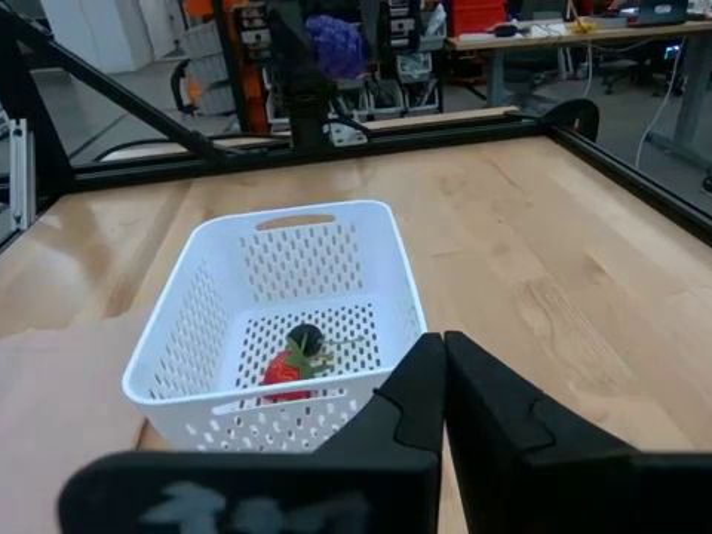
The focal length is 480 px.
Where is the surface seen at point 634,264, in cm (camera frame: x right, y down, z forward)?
(26.7, -0.2, 43.6)

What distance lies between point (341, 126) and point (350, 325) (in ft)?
1.654

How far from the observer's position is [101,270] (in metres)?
0.556

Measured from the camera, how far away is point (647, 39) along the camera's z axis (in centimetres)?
261.2

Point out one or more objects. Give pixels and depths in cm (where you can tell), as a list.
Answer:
- dark round berry (306,341): 37.0 cm
- red strawberry (288,376)

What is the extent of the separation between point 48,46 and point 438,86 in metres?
2.404

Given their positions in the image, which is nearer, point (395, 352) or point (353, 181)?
point (395, 352)

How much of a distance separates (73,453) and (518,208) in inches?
19.43

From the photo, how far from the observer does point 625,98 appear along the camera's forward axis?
4.171 meters

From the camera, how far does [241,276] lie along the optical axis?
1.376 feet

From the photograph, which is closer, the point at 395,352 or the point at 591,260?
the point at 395,352

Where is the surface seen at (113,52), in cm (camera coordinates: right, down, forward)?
(-242.2, -215.3, 496.6)

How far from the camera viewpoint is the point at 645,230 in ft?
1.593

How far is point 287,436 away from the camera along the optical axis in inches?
10.33

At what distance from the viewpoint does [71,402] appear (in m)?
0.370

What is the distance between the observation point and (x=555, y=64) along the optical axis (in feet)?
11.915

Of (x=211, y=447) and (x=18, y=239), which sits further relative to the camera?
(x=18, y=239)

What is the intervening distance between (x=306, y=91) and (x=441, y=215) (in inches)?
11.02
